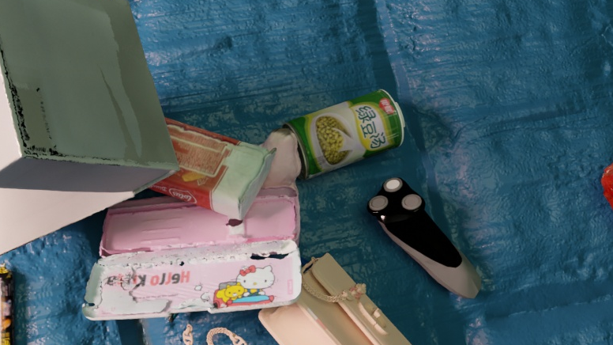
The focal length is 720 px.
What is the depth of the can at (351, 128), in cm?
79.1
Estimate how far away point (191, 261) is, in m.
0.68
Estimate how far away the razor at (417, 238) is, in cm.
78.5
